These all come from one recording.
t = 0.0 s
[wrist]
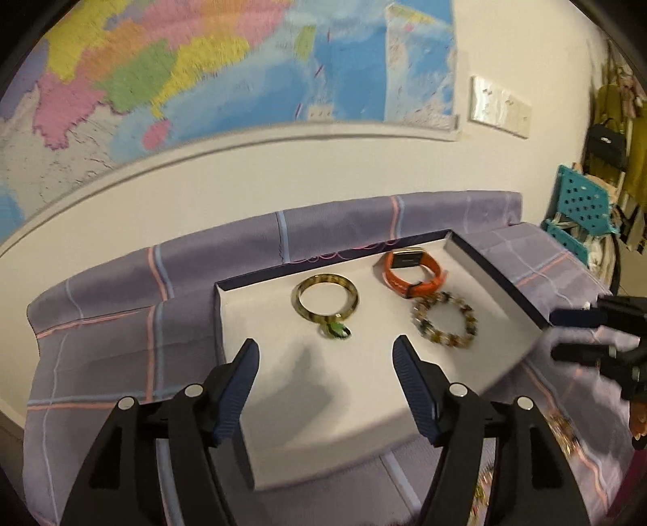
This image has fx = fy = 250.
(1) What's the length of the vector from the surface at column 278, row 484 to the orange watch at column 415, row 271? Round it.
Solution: 26 centimeters
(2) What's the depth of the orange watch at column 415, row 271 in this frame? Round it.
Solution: 28 centimeters
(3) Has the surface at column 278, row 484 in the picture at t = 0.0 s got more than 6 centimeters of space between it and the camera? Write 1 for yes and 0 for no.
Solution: 1
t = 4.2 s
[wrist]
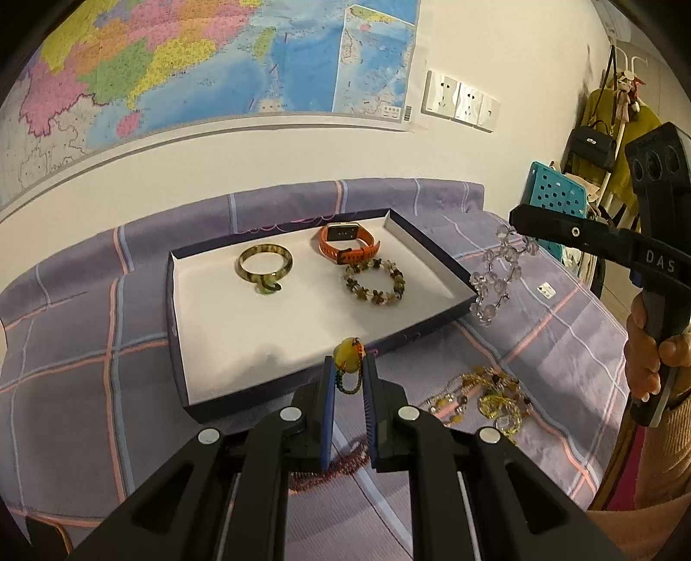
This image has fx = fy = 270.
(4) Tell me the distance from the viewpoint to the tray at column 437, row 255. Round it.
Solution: 32 centimeters
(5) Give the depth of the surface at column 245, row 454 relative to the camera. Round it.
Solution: 6 centimeters
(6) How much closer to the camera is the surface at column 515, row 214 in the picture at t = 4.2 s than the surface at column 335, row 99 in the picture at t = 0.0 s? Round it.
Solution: 11 centimeters
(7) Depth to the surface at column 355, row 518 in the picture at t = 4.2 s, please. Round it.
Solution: 13 centimeters
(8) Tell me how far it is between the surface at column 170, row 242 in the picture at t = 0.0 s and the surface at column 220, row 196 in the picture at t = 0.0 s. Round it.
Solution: 9 centimeters
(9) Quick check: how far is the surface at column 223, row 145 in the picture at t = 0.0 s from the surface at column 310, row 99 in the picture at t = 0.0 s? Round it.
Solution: 11 centimeters
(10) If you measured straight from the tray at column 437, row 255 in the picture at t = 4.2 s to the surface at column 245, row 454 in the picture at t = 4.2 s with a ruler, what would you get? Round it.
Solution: 31 centimeters
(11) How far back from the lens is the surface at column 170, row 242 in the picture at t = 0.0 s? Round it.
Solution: 27 centimeters
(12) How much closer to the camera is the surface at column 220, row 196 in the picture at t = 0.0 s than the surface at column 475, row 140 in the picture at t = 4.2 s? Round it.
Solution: 21 centimeters
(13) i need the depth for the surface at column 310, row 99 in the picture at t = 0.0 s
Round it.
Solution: 23 centimeters
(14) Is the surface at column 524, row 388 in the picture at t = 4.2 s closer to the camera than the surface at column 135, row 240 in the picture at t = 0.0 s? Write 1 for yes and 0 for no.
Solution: 1
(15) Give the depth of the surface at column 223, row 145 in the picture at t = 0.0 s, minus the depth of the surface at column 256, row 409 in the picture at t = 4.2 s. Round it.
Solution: 6 centimeters
